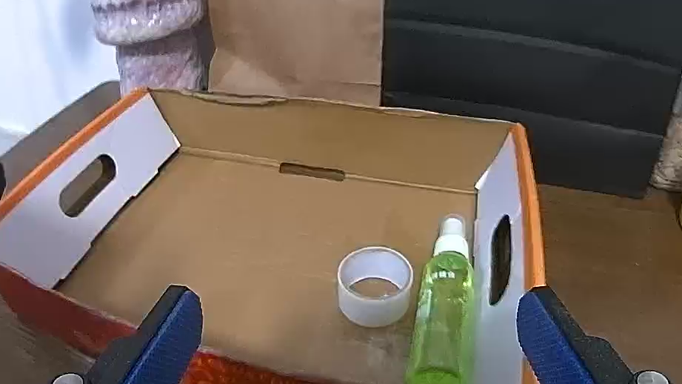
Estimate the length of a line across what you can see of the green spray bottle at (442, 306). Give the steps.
Physical span ~ 3.2 cm
Opposite edges: (416, 302), (473, 311)
Span in the image = sqrt((473 - 416)**2 + (311 - 302)**2) = 58 px
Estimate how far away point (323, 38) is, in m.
0.411
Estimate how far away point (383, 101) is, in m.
0.392
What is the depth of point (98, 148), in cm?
32.0
